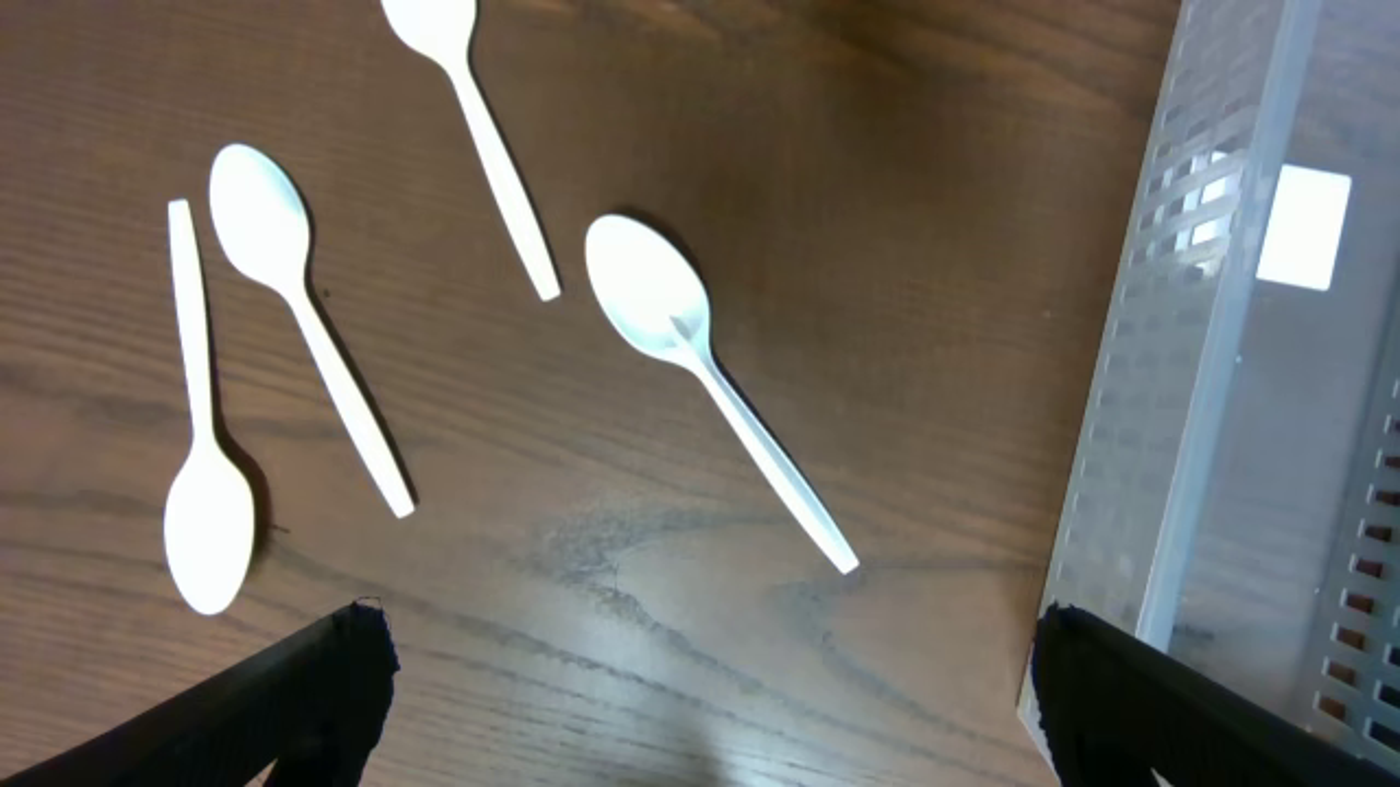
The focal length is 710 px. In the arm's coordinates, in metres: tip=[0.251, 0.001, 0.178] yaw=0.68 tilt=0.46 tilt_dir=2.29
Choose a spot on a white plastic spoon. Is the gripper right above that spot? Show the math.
White plastic spoon: pixel (211, 495)
Going straight down, the gripper lands at: (713, 481)
Offset right in the picture ≈ -0.202 m
Offset up in the picture ≈ -0.009 m
Picture right, in the arm's axes = (cos(yaw), sin(yaw)) = (cos(0.68), sin(0.68)) = (0.778, 0.629)
Picture up, in the arm's axes = (-sin(yaw), cos(yaw)) = (-0.629, 0.778)
Move = offset right * picture right + offset up * picture up = -0.202 * (0.778, 0.629) + (-0.009) * (-0.629, 0.778) = (-0.151, -0.134) m
Goal = tip + move = (0.251, 0.001) + (-0.151, -0.134) = (0.100, -0.133) m
Distance to move = sqrt((-0.151)^2 + (-0.134)^2) = 0.202 m
Lined up (within 0.02 m)? 0.202 >= 0.02, so no
